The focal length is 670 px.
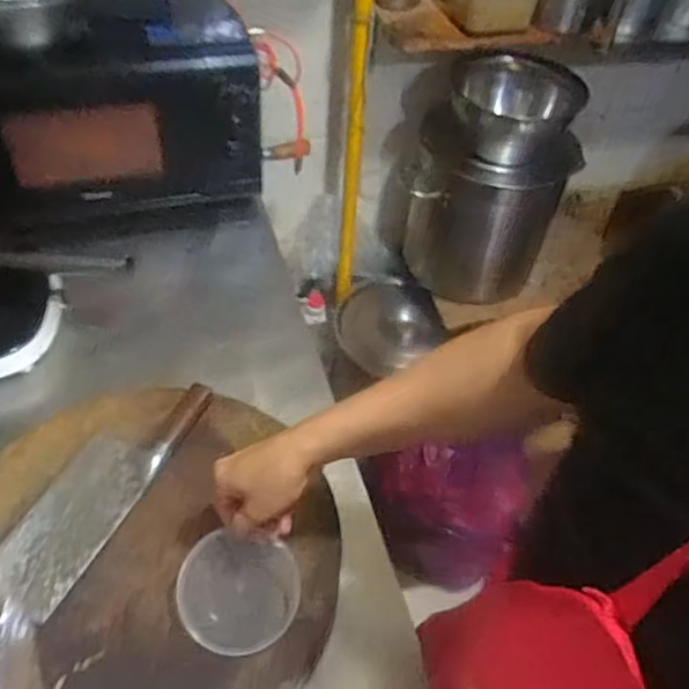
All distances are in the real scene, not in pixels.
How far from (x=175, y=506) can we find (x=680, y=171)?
1.756 metres

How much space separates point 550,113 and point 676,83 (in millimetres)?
615

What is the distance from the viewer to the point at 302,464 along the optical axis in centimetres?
59.6

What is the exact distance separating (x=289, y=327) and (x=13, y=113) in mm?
527

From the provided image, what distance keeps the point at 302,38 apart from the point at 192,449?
1.027 metres

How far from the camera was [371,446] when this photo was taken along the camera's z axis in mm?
597

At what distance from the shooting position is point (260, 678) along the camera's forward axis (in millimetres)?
650

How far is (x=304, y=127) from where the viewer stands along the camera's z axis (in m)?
1.384

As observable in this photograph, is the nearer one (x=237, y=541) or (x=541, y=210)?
(x=237, y=541)

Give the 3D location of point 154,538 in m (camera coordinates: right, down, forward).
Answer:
(-0.206, 0.209, 0.727)

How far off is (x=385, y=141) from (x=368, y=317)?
414mm

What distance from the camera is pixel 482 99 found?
4.822 ft

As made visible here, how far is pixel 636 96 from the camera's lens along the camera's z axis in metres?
1.731

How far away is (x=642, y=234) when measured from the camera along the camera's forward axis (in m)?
1.861

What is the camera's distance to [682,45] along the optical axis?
4.690 ft

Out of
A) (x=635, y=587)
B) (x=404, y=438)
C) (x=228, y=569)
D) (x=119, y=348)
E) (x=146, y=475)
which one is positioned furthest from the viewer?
(x=119, y=348)

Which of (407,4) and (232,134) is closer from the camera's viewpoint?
(232,134)

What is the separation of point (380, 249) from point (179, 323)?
0.823m

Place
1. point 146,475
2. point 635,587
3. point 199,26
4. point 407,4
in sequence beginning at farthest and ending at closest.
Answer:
point 407,4
point 199,26
point 146,475
point 635,587

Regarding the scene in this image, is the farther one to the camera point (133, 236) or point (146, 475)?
point (133, 236)

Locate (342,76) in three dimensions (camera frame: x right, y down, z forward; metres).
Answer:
(-0.004, -0.631, 1.587)

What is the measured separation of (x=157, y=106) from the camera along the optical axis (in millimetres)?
1066

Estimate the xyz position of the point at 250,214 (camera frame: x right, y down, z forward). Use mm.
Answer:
(-176, -243, 1256)
